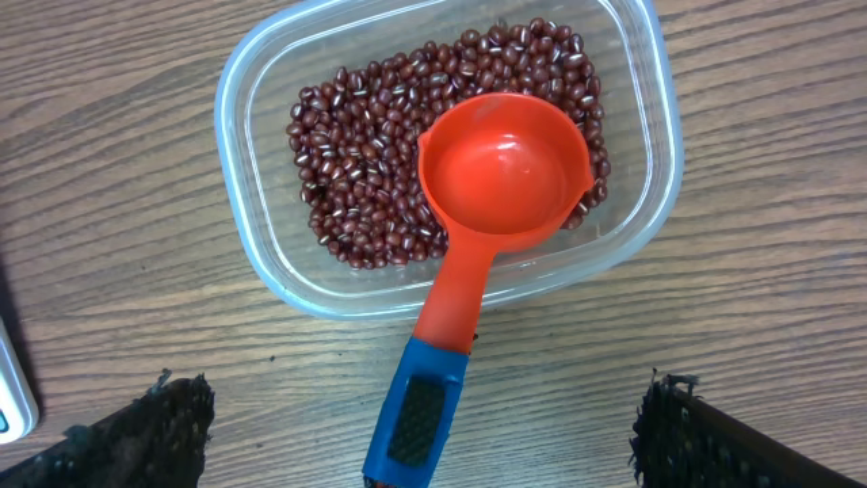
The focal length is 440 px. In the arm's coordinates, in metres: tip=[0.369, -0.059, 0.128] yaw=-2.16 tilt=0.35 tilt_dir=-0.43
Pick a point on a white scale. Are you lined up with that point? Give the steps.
White scale: pixel (22, 424)
Where the gripper would land: (439, 333)
Error right in the image ≈ -0.234 m
Error up in the image ≈ -0.080 m
Image right, in the arm's axes = (cos(yaw), sin(yaw)) = (cos(-2.16), sin(-2.16)) = (-0.556, -0.831)
Image up, in the arm's axes = (-sin(yaw), cos(yaw)) = (0.831, -0.556)
Move = error right × image right + error up × image up = -0.234 × (-0.556, -0.831) + (-0.080) × (0.831, -0.556) = (0.064, 0.239) m
New position = tip + move = (0.369, -0.059) + (0.064, 0.239) = (0.433, 0.180) m
Length of the move = √(0.064² + 0.239²) = 0.247 m
Lined up (within 0.02 m)? 0.247 ≥ 0.02, so no
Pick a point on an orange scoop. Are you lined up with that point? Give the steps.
Orange scoop: pixel (504, 157)
Where the gripper would land: (439, 333)
Error right in the image ≈ 0.024 m
Error up in the image ≈ 0.063 m
Image right, in the arm's axes = (cos(yaw), sin(yaw)) = (cos(-2.16), sin(-2.16)) = (-0.556, -0.831)
Image up, in the arm's axes = (-sin(yaw), cos(yaw)) = (0.831, -0.556)
Move = error right × image right + error up × image up = 0.024 × (-0.556, -0.831) + 0.063 × (0.831, -0.556) = (0.039, -0.055) m
New position = tip + move = (0.369, -0.059) + (0.039, -0.055) = (0.408, -0.114) m
Length of the move = √(0.039² + (-0.055)²) = 0.067 m
Lined up (within 0.02 m)? 0.067 ≥ 0.02, so no
